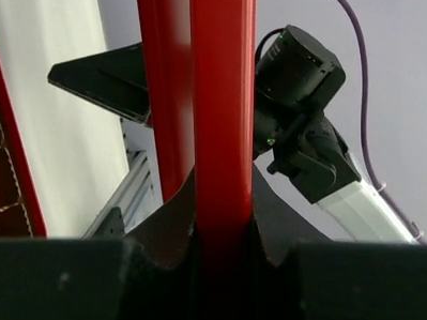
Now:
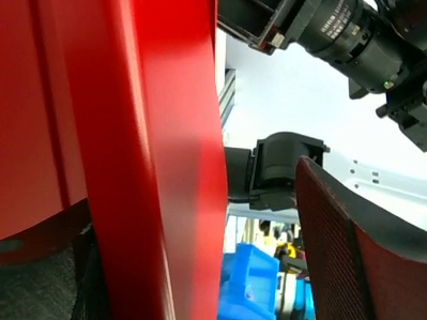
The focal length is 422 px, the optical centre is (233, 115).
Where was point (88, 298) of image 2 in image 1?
on the gripper
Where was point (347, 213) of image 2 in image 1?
on the gripper
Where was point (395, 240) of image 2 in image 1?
on the gripper
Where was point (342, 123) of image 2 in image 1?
hidden
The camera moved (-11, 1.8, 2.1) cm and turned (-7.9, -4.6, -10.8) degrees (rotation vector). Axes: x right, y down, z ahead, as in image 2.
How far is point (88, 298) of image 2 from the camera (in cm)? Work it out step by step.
In image 1: it moves with the camera, so can't triangulate
Depth by eye ≈ 8.1 cm
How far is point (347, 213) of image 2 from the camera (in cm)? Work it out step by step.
In image 1: it moves with the camera, so can't triangulate
Depth by eye ≈ 9.4 cm
